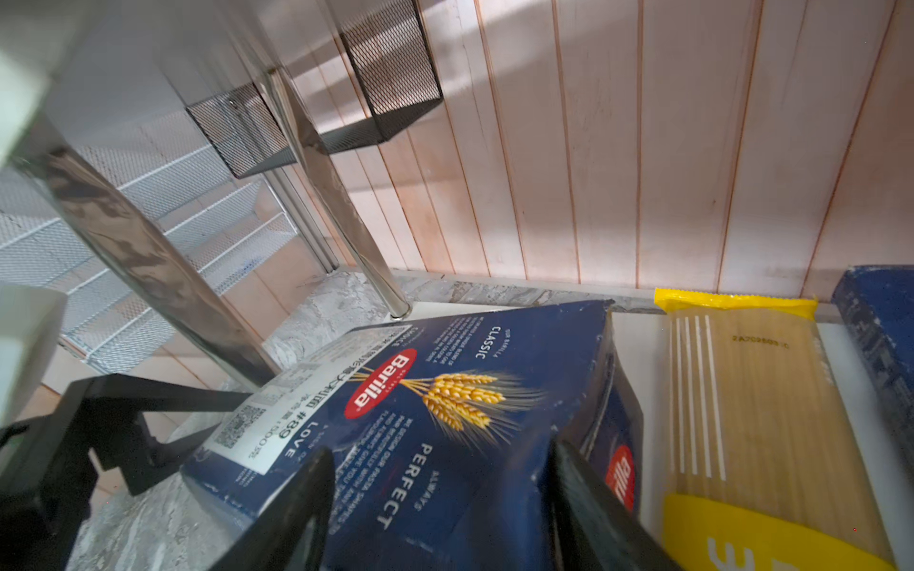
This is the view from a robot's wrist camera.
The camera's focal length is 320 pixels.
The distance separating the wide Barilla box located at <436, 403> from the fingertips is 3.2 centimetres.
